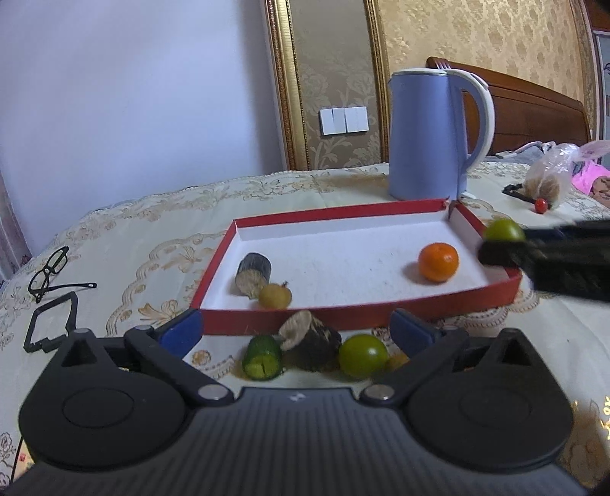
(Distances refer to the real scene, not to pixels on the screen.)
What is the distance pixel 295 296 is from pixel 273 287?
1.27 inches

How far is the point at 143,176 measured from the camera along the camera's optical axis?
0.912m

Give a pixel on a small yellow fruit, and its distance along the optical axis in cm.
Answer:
[274, 295], 25.4 cm

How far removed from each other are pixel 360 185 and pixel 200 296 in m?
0.413

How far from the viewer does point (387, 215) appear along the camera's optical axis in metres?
0.382

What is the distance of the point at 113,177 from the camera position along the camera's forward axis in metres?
0.878

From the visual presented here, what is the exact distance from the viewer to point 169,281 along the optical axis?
336 millimetres

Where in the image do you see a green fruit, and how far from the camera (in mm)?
(363,355), 181 mm

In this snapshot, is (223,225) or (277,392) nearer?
(277,392)

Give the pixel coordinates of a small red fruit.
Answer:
(540, 205)

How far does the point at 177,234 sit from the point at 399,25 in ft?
3.613

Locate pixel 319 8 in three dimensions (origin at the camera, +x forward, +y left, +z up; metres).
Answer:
(0.724, -0.078, 0.788)

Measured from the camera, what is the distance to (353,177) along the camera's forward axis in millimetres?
622

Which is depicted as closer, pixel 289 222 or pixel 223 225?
pixel 289 222

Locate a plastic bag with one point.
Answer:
(548, 177)

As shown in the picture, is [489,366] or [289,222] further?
[289,222]

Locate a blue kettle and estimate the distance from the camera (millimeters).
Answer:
[431,133], 394 millimeters

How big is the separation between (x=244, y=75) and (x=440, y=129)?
2.426ft

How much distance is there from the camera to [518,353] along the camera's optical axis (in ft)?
0.217

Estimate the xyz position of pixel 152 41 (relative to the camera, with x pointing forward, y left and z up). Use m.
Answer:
(0.713, 0.504, 0.697)

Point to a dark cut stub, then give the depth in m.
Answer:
[253, 274], 0.281 m

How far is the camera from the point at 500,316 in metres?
0.213

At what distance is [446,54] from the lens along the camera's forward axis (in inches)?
35.88
